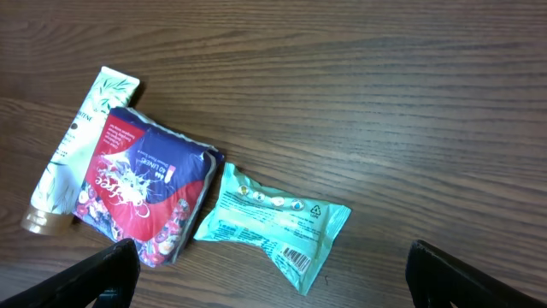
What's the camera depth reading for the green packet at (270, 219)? I'd estimate 253mm.
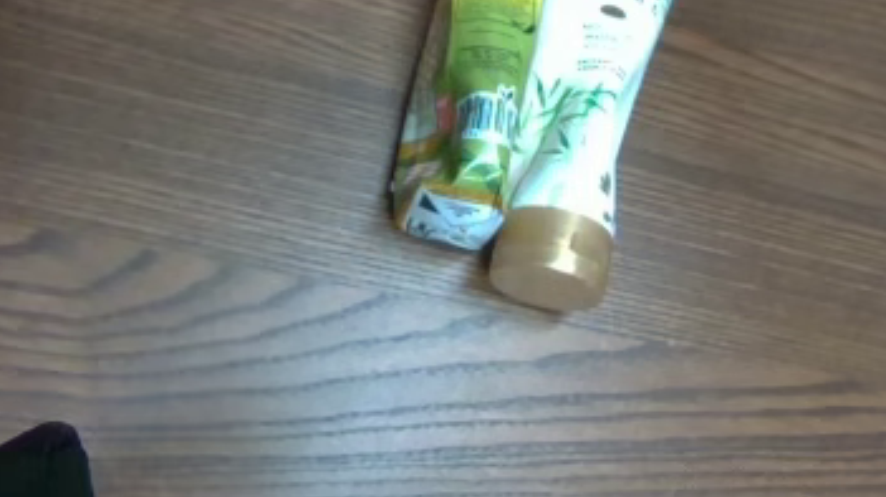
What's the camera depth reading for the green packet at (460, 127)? I'd estimate 311mm.
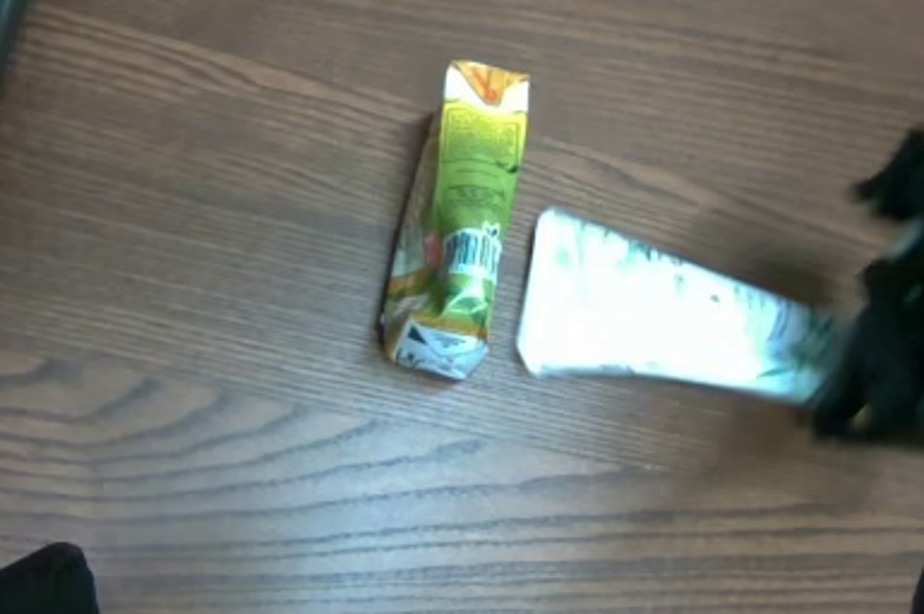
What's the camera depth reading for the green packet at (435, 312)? I'd estimate 306mm.
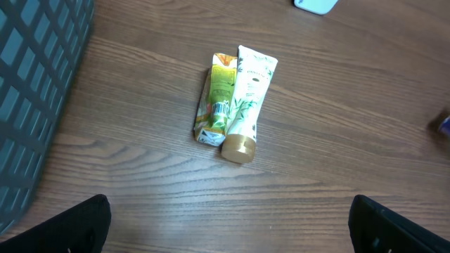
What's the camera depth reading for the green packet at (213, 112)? I'd estimate 311mm.
